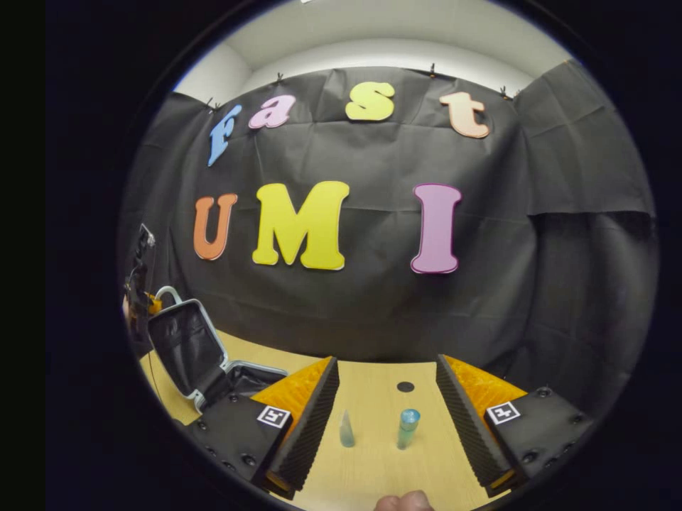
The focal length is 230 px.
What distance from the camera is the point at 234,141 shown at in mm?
910

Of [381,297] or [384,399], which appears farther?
[381,297]

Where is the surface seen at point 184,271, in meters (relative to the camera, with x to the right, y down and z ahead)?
(-0.818, 0.065, 0.998)

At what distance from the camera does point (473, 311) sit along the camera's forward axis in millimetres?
741

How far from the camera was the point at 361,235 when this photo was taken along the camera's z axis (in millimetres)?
794

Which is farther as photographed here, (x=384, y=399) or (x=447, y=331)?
(x=447, y=331)

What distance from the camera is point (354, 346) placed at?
817mm

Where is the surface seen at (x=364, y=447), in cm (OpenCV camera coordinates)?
(2.5, 48.1, 34.6)

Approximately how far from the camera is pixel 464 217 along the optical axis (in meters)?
0.729

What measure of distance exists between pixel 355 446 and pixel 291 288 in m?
0.634

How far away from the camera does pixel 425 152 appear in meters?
0.751

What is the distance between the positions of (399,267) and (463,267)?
0.234 meters

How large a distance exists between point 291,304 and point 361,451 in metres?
0.627

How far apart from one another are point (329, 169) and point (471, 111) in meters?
0.686

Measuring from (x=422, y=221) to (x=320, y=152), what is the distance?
479 millimetres

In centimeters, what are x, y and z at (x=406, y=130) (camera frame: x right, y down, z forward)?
(22.3, -55.4, 75.4)

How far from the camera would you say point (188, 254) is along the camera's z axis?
3.231 ft

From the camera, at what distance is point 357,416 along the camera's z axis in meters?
0.470

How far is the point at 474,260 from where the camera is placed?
0.736 m

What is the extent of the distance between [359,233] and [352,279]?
18.1cm
